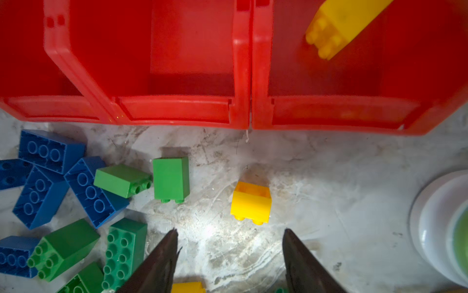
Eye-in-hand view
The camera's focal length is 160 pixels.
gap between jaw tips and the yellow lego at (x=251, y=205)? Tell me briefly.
Close to 1.7 inches.
